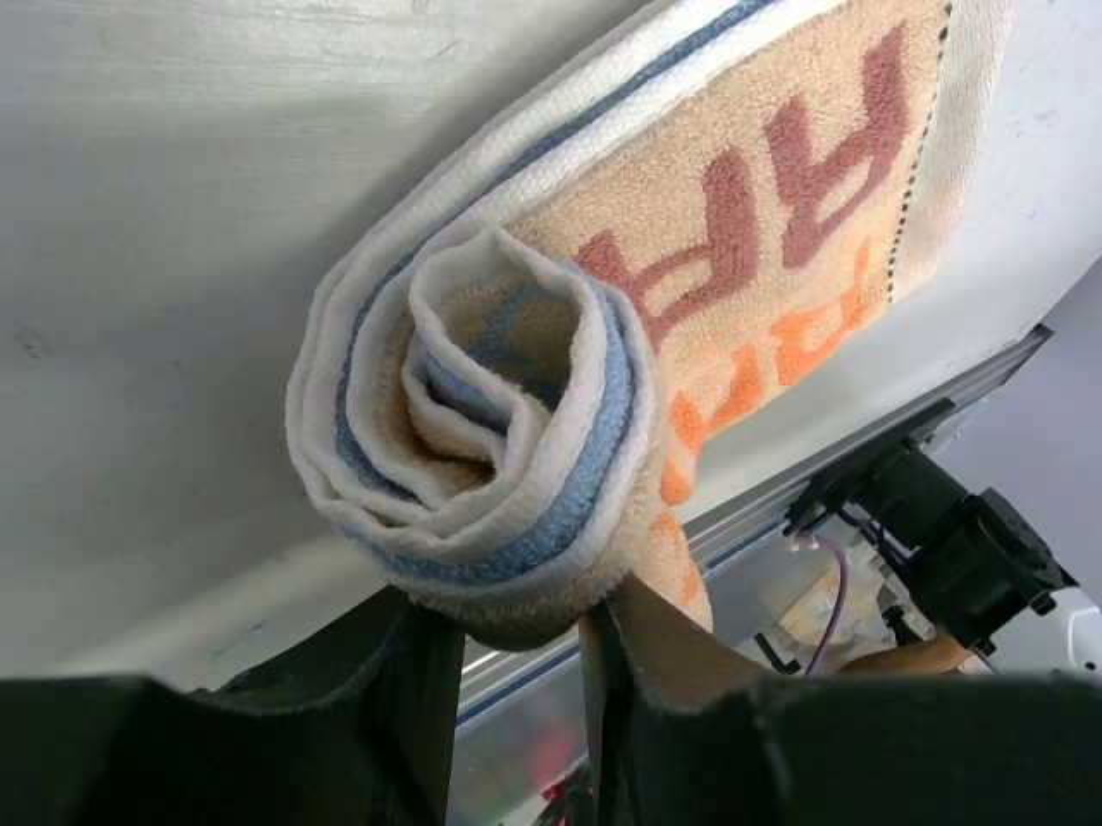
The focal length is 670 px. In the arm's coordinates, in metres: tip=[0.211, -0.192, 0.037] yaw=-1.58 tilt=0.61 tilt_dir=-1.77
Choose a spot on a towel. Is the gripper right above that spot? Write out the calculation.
Towel: pixel (663, 236)
Spot straight below the gripper: (457, 437)
Offset right in the picture ≈ 0.041 m
Offset up in the picture ≈ 0.053 m
Picture right, in the arm's axes = (cos(yaw), sin(yaw)) = (cos(-1.58), sin(-1.58)) = (-0.009, -1.000)
Picture up, in the arm's axes = (-sin(yaw), cos(yaw)) = (1.000, -0.009)
Move = offset right × picture right + offset up × picture up = 0.041 × (-0.009, -1.000) + 0.053 × (1.000, -0.009) = (0.053, -0.041) m
Target = tip + move = (0.211, -0.192) + (0.053, -0.041) = (0.264, -0.233) m
Length of the move = √(0.053² + (-0.041)²) = 0.067 m
Lined up (within 0.02 m)? 0.067 ≥ 0.02, so no
